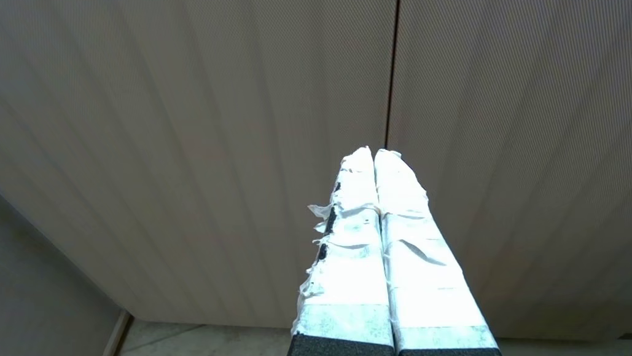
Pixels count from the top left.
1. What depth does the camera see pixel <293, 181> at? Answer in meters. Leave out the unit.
0.397
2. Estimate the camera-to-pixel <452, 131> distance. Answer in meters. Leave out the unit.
0.328
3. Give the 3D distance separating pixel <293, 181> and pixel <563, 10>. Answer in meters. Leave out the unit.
0.258
